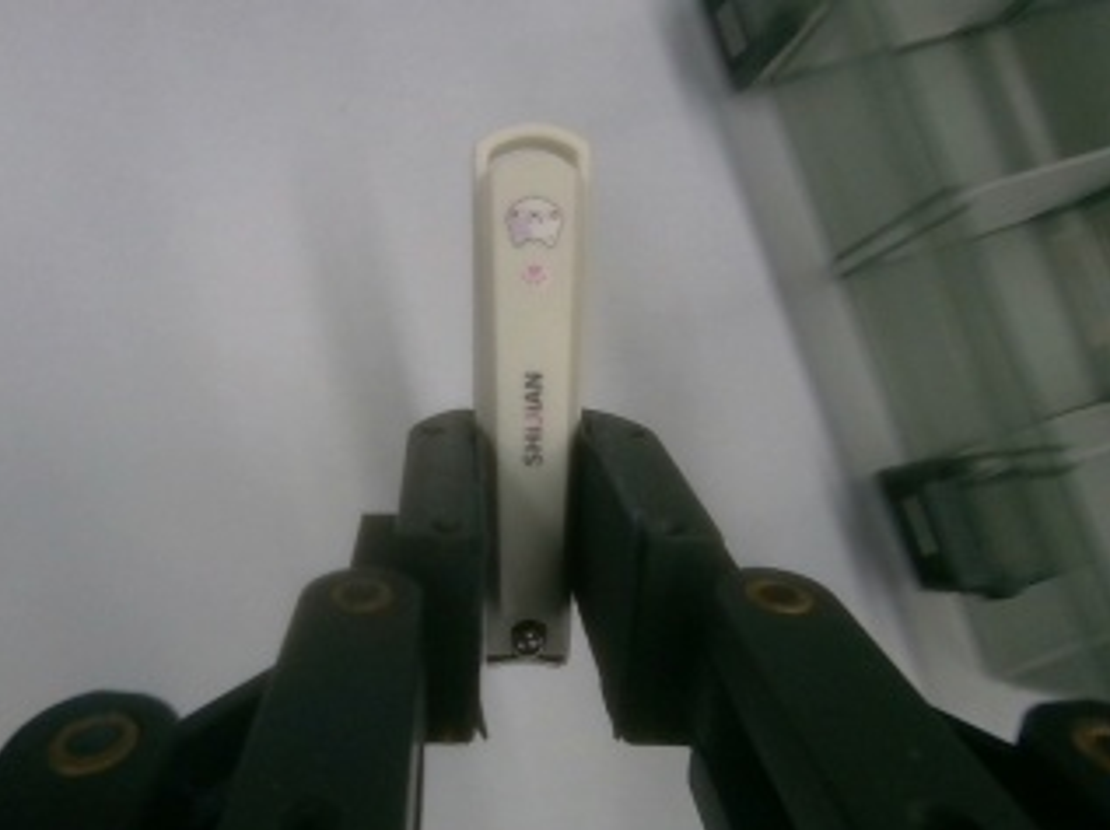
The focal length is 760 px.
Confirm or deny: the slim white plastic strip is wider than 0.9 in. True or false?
False.
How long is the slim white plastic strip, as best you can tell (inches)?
2.4 in.
